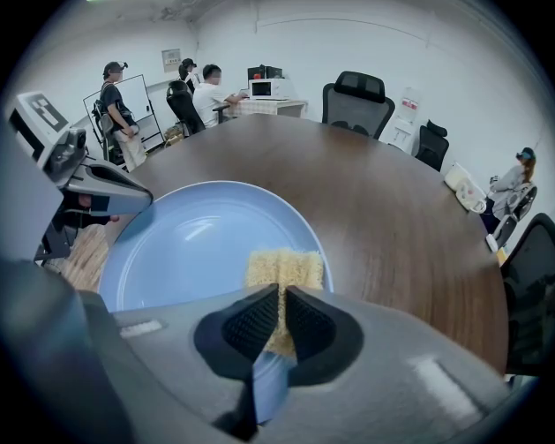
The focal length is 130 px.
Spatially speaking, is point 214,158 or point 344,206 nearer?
point 344,206

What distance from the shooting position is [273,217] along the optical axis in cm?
16.2

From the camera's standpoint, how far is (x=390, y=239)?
0.533 ft

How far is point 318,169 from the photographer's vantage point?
0.262 m

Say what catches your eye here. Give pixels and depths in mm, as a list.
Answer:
- yellow sponge [283, 267]: 121 mm

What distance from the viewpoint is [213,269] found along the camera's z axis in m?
0.136

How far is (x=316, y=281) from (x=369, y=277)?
76 mm

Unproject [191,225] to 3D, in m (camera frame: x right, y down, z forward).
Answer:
(-0.116, 0.005, 0.163)

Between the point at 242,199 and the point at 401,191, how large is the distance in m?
0.338

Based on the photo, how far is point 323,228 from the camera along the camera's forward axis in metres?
0.173

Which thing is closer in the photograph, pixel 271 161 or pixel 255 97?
pixel 271 161

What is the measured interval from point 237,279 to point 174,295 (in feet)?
0.242

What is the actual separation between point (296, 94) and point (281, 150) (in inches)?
105.75

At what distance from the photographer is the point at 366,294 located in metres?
0.121

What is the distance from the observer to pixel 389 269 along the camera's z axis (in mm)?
136

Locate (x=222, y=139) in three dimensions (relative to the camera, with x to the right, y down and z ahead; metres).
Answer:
(-0.172, -0.256, 0.364)

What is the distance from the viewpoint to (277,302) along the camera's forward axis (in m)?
0.105

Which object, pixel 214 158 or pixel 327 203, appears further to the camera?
pixel 214 158
